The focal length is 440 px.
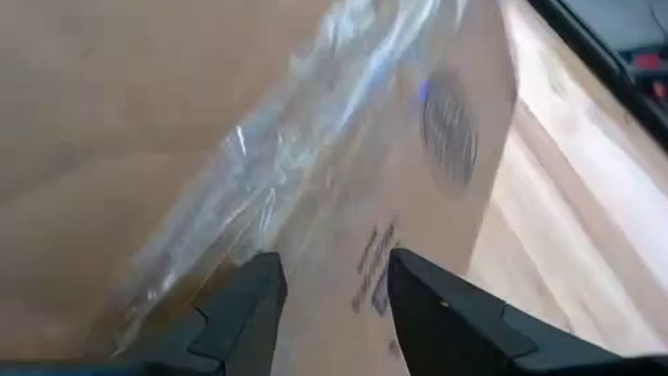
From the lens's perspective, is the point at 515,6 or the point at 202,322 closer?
the point at 202,322

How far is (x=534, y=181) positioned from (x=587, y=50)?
8.28 inches

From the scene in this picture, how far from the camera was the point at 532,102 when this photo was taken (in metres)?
0.454

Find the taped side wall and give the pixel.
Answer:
(326, 222)

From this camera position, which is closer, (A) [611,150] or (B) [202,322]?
(B) [202,322]

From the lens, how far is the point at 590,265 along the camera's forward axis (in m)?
0.354

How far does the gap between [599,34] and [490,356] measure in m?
0.556

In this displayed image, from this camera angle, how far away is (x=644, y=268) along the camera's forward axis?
36.0 centimetres

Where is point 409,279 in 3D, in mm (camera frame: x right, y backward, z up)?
(15, -92, -19)

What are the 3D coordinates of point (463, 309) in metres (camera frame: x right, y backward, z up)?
(0.021, -0.074, -0.020)

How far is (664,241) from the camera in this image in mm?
377

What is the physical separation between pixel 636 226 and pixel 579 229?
0.052 m

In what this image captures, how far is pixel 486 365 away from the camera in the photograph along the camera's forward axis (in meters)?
0.065

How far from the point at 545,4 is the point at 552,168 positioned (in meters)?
0.252

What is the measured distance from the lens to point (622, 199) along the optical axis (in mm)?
396

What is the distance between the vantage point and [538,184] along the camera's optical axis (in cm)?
39.2

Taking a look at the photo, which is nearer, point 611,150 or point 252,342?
point 252,342

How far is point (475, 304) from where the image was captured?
0.251ft
